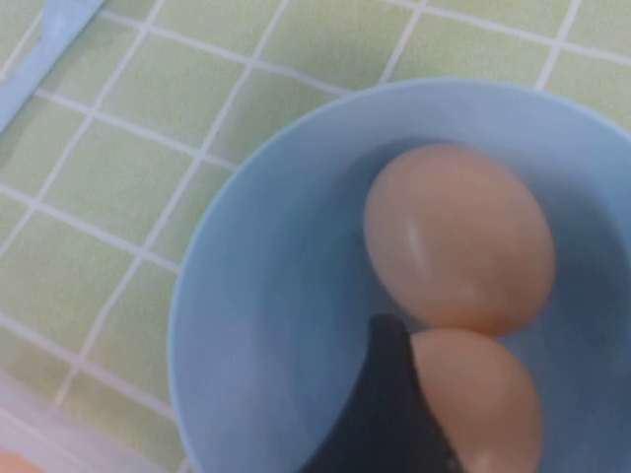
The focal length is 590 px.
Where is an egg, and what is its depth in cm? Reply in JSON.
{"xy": [458, 236], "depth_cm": 15.2}
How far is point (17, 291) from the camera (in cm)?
21.9
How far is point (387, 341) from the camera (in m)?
0.10
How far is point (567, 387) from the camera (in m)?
0.16
